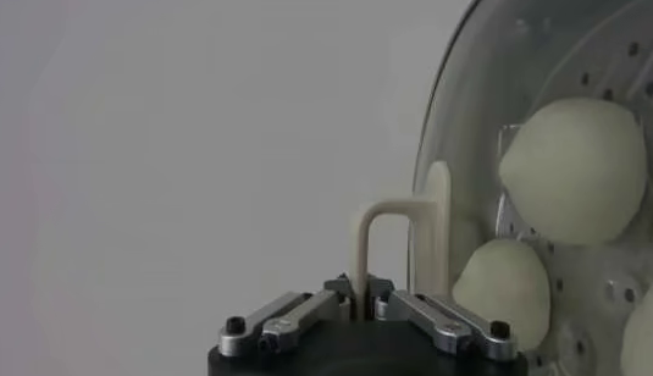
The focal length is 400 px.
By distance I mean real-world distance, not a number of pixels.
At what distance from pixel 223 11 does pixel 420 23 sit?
247 millimetres

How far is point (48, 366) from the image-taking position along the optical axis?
52.1 cm

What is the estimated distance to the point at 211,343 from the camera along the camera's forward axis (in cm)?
51.4

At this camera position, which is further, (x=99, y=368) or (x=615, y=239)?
(x=99, y=368)

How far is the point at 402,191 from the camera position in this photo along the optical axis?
0.508m

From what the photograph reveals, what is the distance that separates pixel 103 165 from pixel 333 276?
327mm

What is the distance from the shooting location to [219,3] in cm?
50.3

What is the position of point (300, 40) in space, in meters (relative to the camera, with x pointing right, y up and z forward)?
(-0.032, 0.184, 0.501)

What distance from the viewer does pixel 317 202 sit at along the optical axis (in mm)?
514

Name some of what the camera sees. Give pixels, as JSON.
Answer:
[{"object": "glass cover", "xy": [521, 68]}]

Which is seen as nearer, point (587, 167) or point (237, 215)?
point (587, 167)

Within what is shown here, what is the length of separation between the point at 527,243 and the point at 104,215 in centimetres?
49.1

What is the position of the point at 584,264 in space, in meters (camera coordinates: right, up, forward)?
(0.145, -0.043, 0.220)

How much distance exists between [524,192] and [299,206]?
0.337 m

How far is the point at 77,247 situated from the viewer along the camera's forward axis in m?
0.522

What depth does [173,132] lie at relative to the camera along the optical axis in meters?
0.512

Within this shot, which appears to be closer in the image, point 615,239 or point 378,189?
point 615,239

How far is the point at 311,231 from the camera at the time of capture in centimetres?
51.6
